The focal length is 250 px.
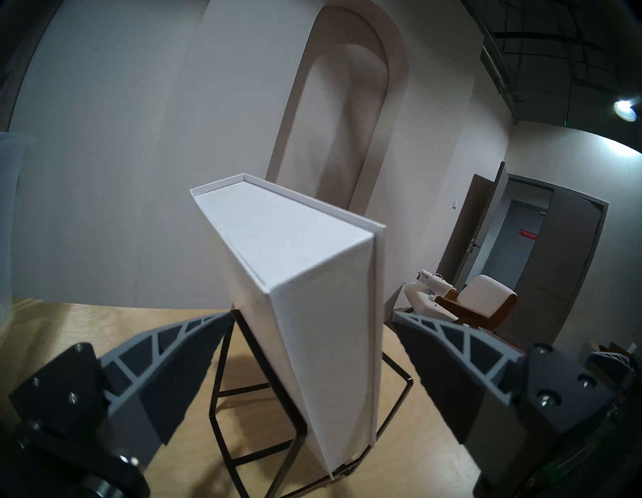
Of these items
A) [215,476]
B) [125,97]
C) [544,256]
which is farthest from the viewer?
[544,256]

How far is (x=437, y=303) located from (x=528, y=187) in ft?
14.074

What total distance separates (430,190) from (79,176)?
2404mm

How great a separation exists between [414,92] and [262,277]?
1.998m

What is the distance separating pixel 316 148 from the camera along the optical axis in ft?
5.086

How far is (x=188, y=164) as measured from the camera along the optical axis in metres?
1.026

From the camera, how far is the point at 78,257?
1.008 metres

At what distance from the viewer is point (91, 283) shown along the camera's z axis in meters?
1.084

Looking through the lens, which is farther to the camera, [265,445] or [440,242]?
[440,242]

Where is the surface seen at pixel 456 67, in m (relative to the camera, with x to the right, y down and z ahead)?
(1.161, -1.488, 1.736)

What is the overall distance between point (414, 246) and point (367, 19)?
1830 mm

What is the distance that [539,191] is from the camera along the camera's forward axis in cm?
403.6

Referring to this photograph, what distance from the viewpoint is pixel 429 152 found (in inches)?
74.57

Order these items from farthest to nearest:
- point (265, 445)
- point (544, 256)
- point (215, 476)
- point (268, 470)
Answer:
point (544, 256)
point (265, 445)
point (268, 470)
point (215, 476)

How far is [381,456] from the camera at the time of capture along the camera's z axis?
0.816ft

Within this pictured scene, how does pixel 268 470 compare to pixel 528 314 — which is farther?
pixel 528 314

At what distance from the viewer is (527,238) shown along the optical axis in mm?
4294

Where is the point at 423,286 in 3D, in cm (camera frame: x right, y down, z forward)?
(104.0, 37.3, 231.2)

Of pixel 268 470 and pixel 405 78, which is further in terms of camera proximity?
pixel 405 78

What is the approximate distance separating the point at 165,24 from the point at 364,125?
133.0cm

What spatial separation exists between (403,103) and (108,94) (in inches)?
66.59

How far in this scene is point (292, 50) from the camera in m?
1.063

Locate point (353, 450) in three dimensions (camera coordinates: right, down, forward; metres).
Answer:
(0.024, 0.132, 0.142)
